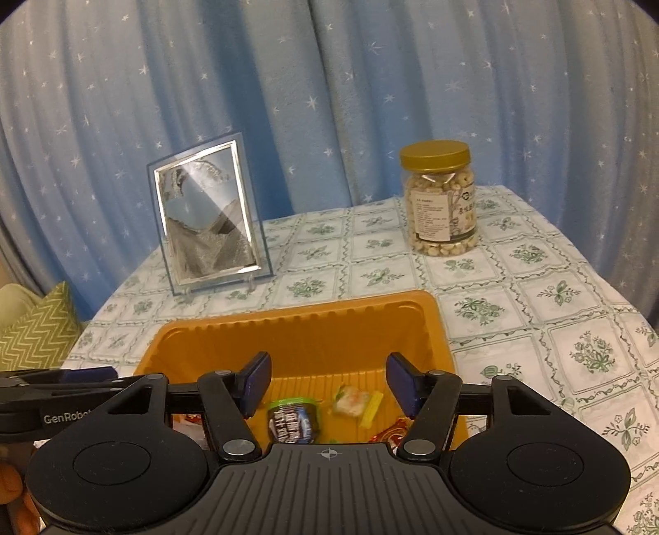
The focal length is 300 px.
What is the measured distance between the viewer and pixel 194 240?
42.6cm

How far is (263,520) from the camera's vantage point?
0.037 m

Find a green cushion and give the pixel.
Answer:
(37, 329)

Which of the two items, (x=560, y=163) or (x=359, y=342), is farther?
(x=560, y=163)

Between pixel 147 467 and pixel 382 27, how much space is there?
2.311ft

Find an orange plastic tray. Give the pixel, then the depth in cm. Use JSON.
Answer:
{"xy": [297, 333], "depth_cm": 26.6}

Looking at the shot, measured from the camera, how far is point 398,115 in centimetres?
57.8

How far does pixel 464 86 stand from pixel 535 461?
646 millimetres

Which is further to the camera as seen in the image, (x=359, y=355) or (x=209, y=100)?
(x=209, y=100)

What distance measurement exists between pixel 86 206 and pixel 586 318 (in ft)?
3.629

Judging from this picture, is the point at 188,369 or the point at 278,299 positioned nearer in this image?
the point at 188,369

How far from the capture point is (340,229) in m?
0.534

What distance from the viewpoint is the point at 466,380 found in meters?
0.236

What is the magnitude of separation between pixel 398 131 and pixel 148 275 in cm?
60.8

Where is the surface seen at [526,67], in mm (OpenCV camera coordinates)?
(448, -492, 455)

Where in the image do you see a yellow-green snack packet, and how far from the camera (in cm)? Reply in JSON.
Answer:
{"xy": [356, 401], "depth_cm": 23.8}

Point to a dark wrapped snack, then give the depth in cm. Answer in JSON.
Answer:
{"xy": [290, 422], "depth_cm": 22.2}

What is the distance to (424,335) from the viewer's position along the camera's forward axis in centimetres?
21.9

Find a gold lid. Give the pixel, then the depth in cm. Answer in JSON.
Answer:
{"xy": [435, 157], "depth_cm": 32.9}

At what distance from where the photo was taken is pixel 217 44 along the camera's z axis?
0.481 metres

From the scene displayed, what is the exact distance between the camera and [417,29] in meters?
0.429

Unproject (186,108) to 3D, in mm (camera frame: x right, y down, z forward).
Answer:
(-315, -392, 552)
